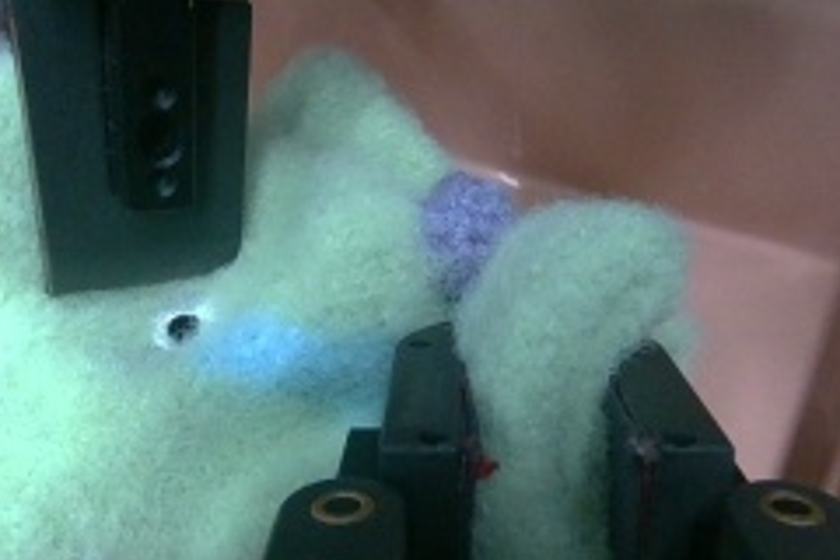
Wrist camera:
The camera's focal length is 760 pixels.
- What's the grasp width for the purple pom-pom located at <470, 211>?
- Approx. 0.4 inches
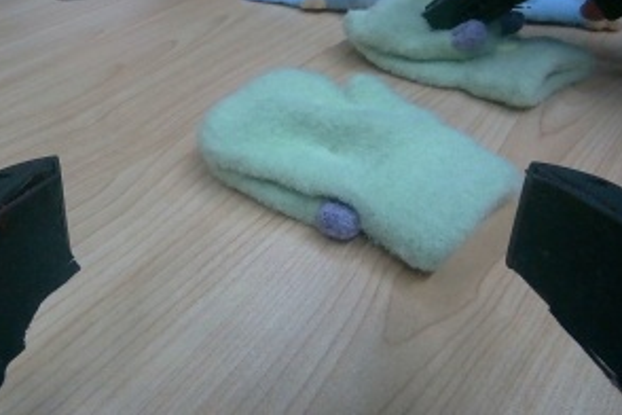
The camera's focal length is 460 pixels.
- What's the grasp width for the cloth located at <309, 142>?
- Approx. 4.3 inches
